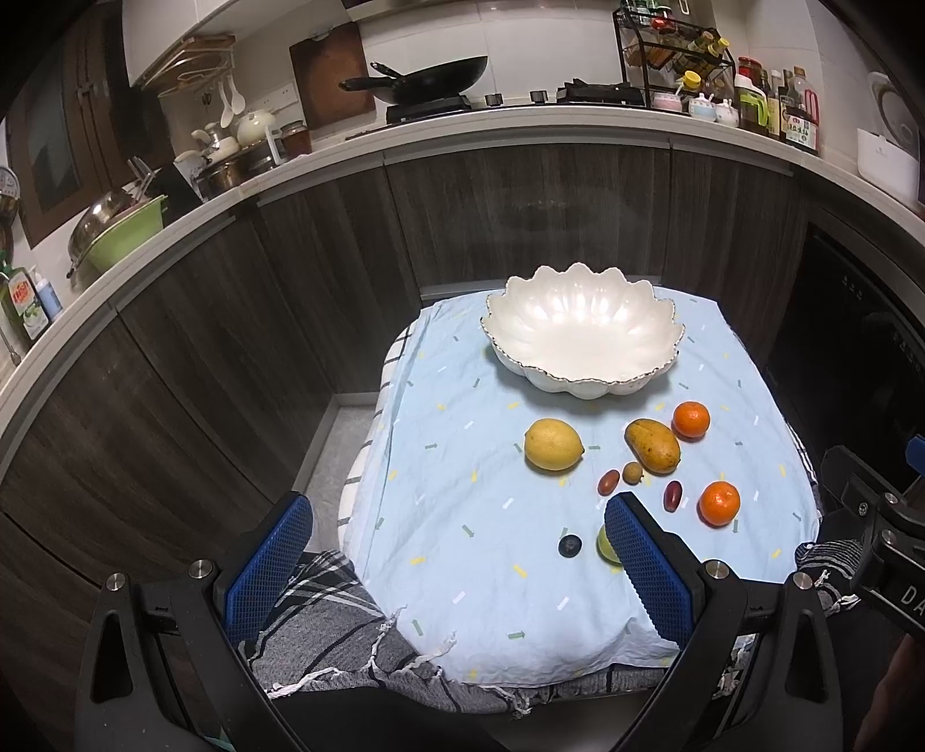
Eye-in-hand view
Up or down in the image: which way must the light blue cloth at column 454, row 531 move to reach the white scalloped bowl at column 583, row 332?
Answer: up
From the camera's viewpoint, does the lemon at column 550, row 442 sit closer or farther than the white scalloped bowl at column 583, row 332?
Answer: closer
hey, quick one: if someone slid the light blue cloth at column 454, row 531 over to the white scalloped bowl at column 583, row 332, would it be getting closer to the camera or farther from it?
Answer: farther
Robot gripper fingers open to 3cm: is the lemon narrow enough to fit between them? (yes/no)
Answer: no
